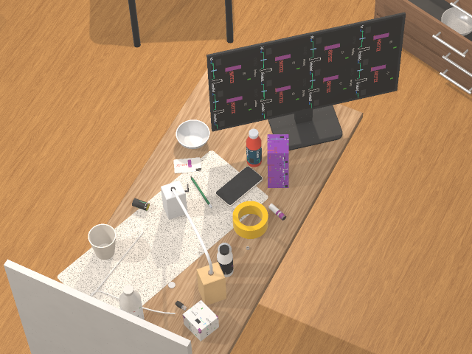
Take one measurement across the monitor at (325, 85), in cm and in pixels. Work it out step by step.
True size ~ 61.8 cm
Opposite edges: (210, 110), (399, 70)
Size in the image = sqrt((399 - 210)**2 + (110 - 70)**2) = 193 px
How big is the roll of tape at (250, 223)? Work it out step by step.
True size ~ 12.0 cm
Opposite edges: (250, 200), (250, 238)
Size in the image = 238 - 200 = 38 px
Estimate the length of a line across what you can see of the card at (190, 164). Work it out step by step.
True size ~ 8.5 cm
Opposite edges: (174, 166), (200, 164)
Size in the image = sqrt((200 - 174)**2 + (166 - 164)**2) = 26 px
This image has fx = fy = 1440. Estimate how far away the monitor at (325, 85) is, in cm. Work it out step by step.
Depth = focal length * true size / size in the image = 1440 * 61.8 / 193 = 461.1 cm
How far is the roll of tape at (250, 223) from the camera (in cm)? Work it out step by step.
Depth = focal length * true size / size in the image = 1440 * 12.0 / 38 = 454.7 cm
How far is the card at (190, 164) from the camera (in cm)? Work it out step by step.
Depth = focal length * true size / size in the image = 1440 * 8.5 / 26 = 470.8 cm
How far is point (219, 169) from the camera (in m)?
4.62
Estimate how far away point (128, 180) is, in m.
5.52
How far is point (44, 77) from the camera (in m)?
5.81
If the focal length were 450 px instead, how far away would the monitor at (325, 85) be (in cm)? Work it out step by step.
Depth = focal length * true size / size in the image = 450 * 61.8 / 193 = 144.1 cm
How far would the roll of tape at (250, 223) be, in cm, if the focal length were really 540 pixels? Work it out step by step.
Depth = focal length * true size / size in the image = 540 * 12.0 / 38 = 170.5 cm
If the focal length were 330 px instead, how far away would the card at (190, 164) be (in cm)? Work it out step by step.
Depth = focal length * true size / size in the image = 330 * 8.5 / 26 = 107.9 cm
